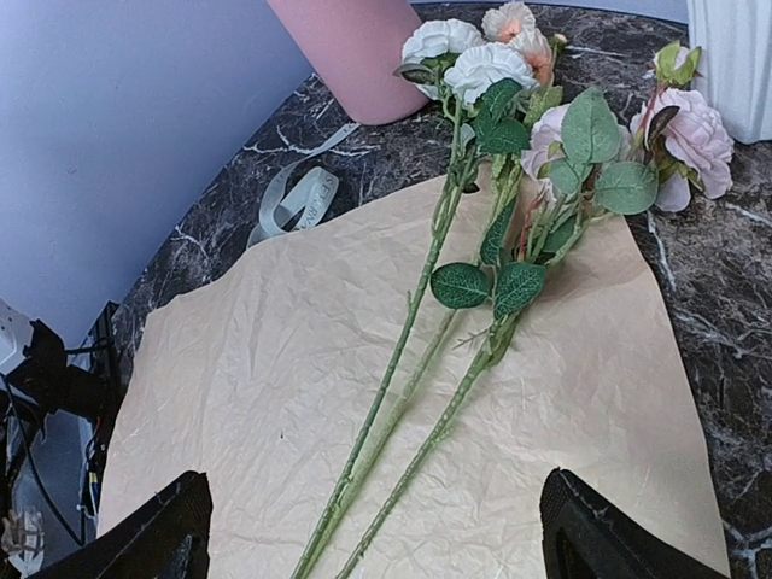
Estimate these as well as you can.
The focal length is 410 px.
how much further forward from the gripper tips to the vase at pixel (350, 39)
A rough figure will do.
Approximately 32 centimeters
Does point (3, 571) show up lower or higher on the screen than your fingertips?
Lower
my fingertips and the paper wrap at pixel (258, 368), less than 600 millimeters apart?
Yes
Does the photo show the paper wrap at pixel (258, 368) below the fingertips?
No
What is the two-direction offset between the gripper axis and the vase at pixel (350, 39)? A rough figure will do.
2 centimeters left, then 15 centimeters up
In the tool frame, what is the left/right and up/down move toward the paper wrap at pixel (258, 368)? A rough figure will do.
10 centimeters left, then 12 centimeters down
